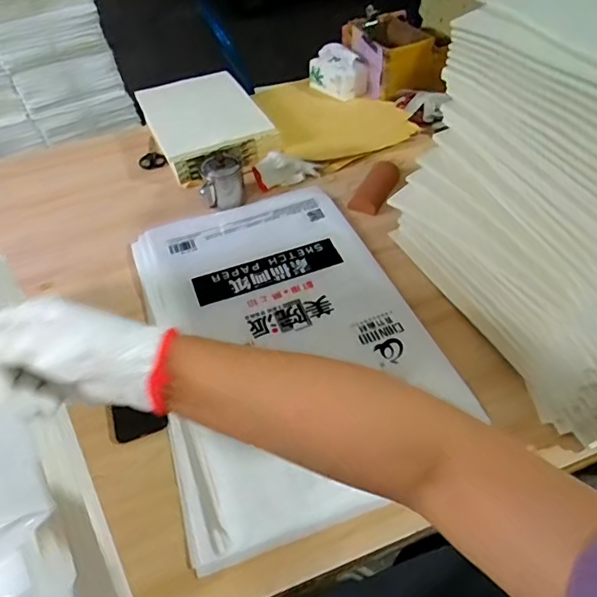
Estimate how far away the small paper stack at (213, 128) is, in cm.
126.7
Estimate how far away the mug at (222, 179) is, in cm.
110.1
